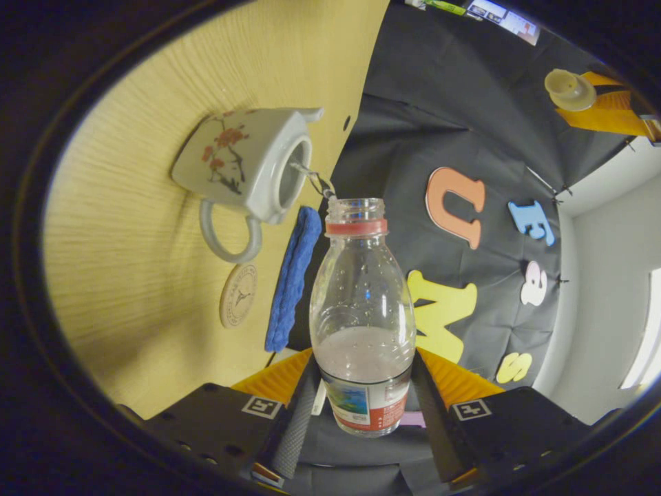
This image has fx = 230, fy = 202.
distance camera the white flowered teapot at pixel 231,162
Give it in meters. Somewhere near 0.073 meters.
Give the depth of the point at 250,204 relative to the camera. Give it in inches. 2.9 inches.
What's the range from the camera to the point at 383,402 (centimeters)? I'd say 9.7 centimeters.
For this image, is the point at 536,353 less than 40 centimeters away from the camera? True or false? false
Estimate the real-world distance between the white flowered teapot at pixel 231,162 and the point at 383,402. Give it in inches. Roughly 6.2 inches.
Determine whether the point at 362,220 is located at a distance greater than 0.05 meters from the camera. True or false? true
